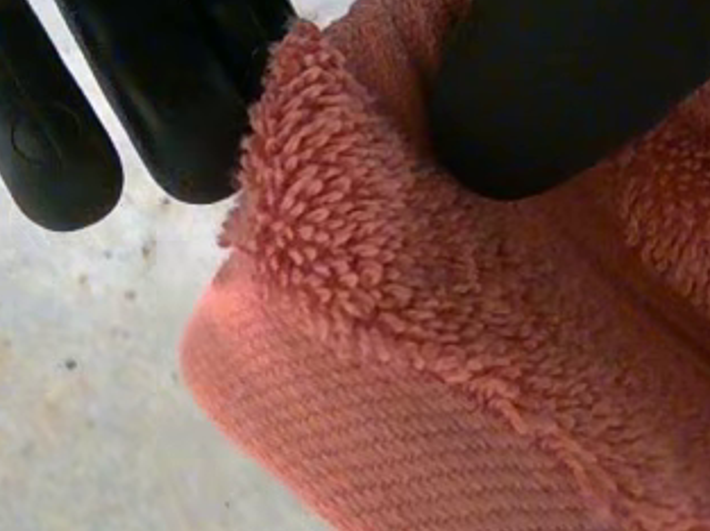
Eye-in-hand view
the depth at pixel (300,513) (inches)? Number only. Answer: 23.6
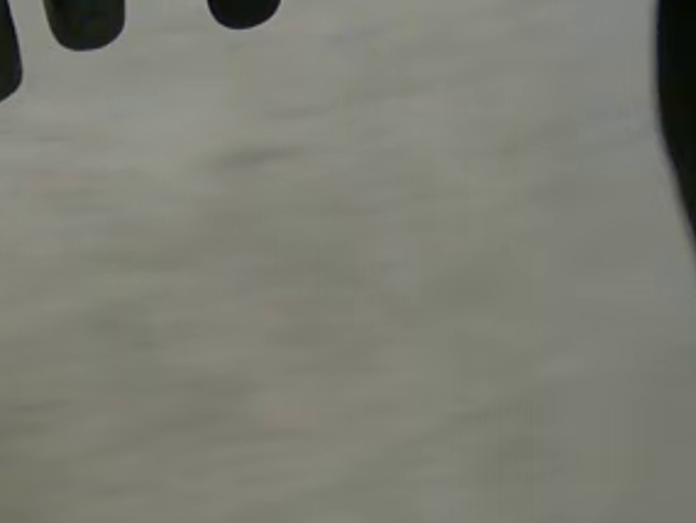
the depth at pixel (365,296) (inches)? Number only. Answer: 31.7
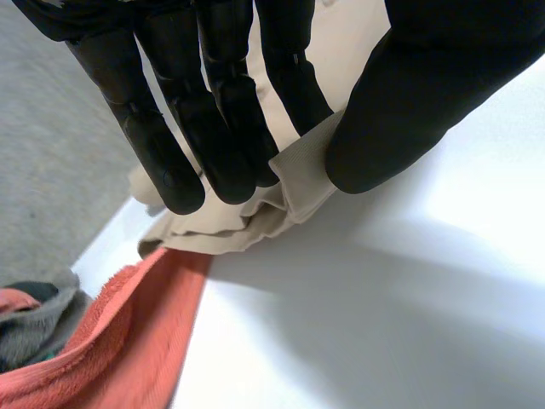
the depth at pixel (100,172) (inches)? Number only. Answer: 23.8
